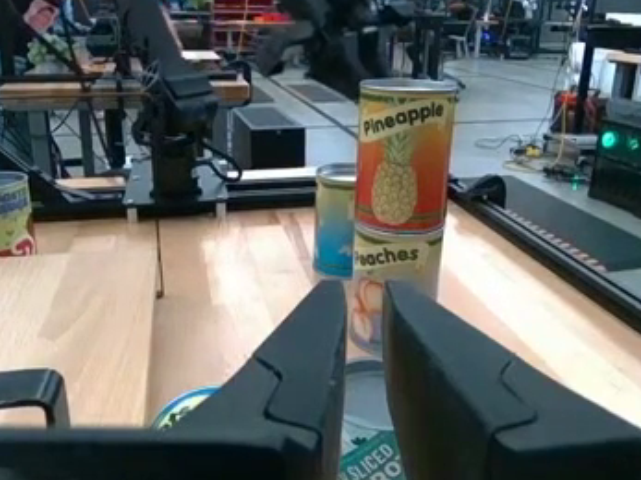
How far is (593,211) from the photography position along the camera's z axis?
3196mm

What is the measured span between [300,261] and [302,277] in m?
0.04

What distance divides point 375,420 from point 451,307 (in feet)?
0.79

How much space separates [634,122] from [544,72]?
201.9 cm

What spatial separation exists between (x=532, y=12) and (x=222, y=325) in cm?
484.3

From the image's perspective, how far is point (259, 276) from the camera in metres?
0.58

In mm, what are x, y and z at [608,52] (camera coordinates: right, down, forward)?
(1473, -961, 3014)

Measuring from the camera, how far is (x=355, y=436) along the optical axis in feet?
0.94

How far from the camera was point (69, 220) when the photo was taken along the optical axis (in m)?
0.72

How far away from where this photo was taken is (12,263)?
1.621ft

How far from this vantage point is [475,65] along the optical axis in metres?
5.09

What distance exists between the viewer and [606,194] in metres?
3.31

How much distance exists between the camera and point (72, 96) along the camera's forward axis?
1875 mm

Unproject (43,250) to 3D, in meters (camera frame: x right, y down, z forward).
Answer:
(-0.299, 0.011, 0.636)

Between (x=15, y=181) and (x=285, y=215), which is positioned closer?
(x=15, y=181)

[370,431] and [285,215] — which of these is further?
[285,215]

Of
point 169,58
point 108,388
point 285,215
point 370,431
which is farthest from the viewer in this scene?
point 285,215

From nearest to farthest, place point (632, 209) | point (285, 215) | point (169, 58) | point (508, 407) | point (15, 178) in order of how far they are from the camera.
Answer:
point (508, 407) < point (15, 178) < point (169, 58) < point (285, 215) < point (632, 209)

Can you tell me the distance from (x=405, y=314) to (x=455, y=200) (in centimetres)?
74.7

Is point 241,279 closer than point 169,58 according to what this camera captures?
Yes

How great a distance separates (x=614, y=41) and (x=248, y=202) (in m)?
2.97

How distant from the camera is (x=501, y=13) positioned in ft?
15.28

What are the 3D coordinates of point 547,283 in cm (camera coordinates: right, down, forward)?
(21.9, 4.1, 58.0)
